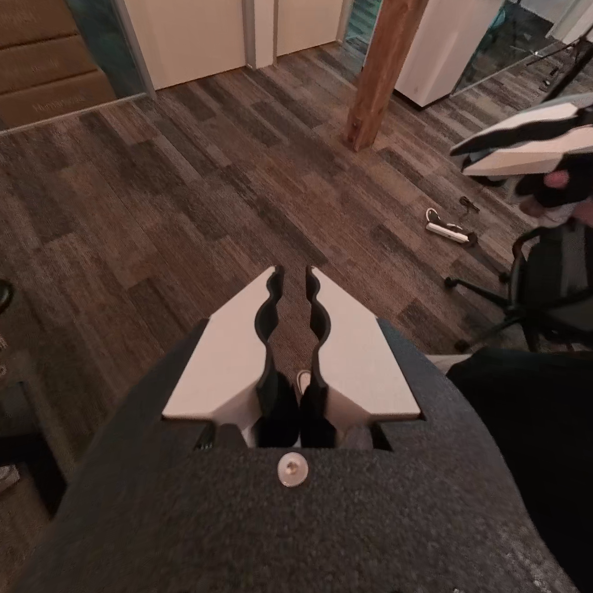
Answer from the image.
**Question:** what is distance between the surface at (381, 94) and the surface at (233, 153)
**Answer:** 1.06 meters

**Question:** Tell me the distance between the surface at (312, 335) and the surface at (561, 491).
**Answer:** 1.12 meters

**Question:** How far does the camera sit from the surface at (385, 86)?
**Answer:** 1.60 meters

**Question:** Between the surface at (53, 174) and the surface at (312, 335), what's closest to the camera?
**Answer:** the surface at (312, 335)

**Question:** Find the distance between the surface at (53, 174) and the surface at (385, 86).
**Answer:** 2.16 meters

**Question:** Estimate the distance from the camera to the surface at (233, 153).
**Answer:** 1.80 meters

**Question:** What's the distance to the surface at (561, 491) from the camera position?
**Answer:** 0.18 meters

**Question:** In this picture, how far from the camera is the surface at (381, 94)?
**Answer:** 1.63 meters

